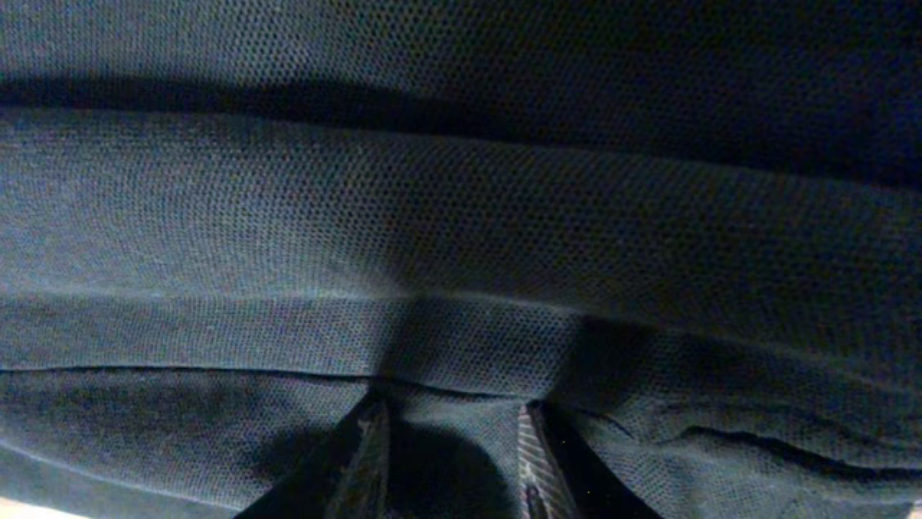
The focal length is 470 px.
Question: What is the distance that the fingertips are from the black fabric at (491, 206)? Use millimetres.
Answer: 53

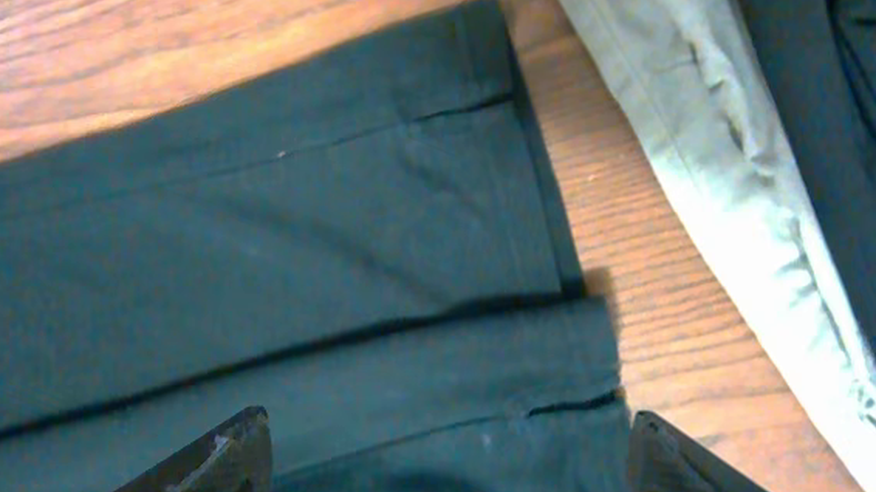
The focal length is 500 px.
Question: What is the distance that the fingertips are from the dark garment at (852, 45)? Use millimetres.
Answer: 203

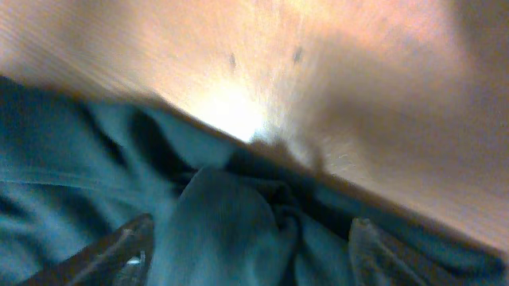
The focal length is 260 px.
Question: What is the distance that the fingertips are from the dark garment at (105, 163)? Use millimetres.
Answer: 110

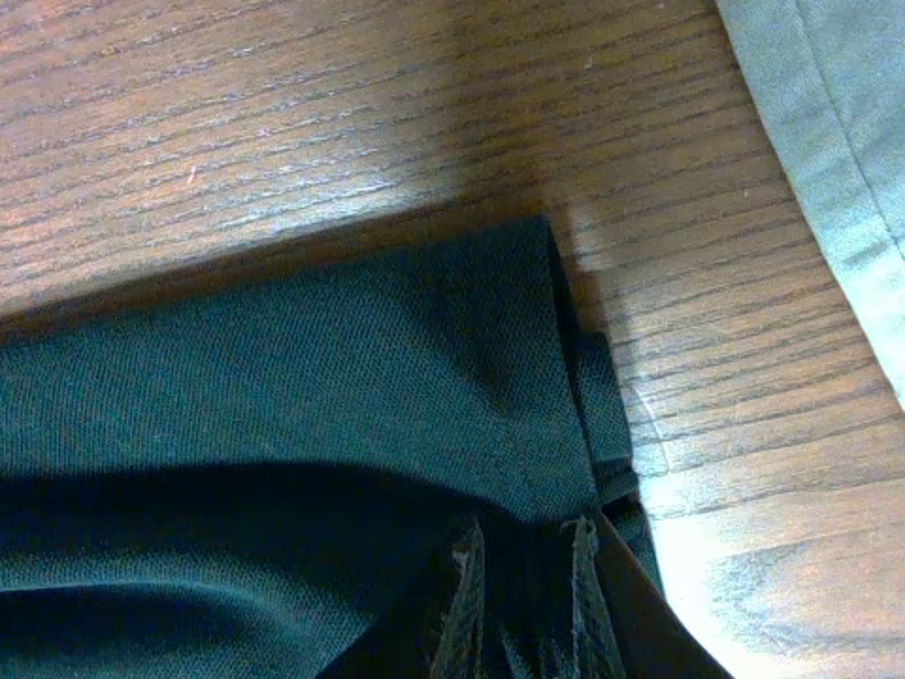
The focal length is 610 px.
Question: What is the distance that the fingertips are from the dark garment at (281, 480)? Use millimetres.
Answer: 71

